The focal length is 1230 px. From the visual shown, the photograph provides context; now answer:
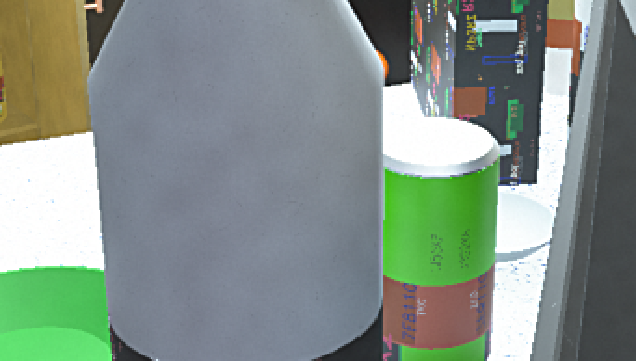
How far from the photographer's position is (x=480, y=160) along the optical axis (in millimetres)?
581

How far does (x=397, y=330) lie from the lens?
2.018 feet

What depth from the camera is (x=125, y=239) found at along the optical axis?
14.32 inches

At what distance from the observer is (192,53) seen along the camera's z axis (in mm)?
336

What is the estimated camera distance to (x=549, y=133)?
91.6cm

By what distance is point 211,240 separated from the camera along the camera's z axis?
349 millimetres
